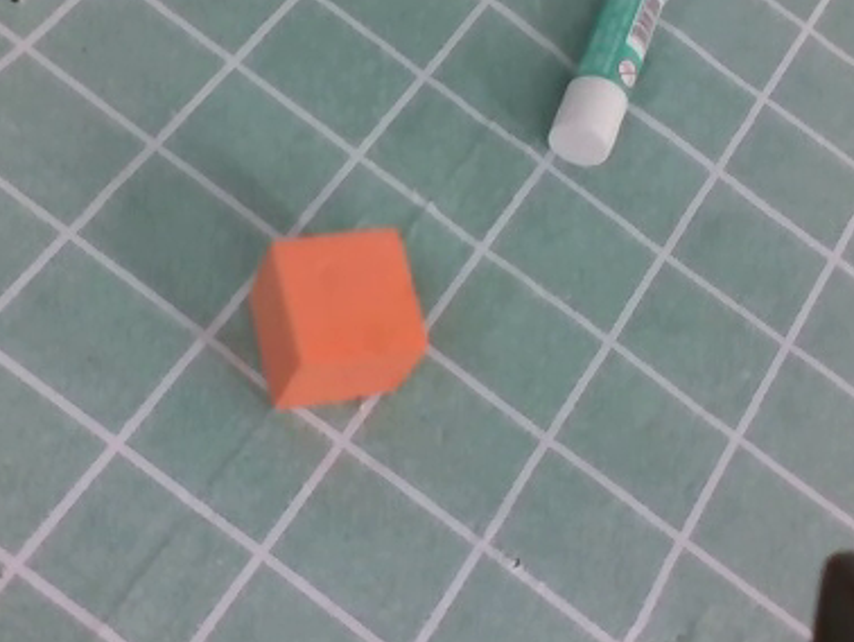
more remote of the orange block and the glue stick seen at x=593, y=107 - The glue stick.
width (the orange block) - 4.7 centimetres.
